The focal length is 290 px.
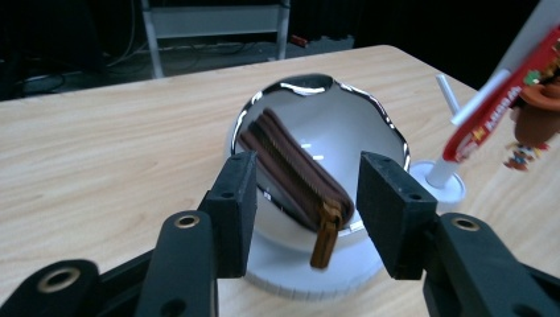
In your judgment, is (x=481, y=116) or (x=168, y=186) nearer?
(x=481, y=116)

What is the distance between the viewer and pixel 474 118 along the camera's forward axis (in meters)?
0.211

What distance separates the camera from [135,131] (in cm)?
32.8

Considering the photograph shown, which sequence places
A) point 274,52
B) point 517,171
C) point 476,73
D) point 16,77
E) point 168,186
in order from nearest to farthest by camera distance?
point 168,186, point 517,171, point 476,73, point 16,77, point 274,52

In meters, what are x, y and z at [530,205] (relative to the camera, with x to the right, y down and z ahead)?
(0.269, 0.050, 0.305)

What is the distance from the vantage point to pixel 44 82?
4.967ft

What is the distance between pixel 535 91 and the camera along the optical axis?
20.2 cm

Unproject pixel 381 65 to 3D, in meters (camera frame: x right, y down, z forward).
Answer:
(0.189, -0.176, 0.537)

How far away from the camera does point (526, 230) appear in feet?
0.917

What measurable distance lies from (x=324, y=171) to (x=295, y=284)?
101 mm

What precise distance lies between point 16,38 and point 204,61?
3.077 feet

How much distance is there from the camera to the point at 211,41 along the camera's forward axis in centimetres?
200.2

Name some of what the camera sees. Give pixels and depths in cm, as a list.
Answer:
- shiny metal bowl [369,112]: 23.3 cm
- brown zip pouch [291,164]: 15.0 cm
- red tag [502,105]: 20.1 cm
- white stand [291,278]: 20.7 cm

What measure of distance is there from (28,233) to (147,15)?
1431 mm

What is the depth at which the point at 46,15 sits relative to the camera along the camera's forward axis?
124.7cm

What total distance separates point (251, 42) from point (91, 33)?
113.7cm

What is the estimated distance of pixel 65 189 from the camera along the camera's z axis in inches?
10.20

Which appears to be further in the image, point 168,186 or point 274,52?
point 274,52
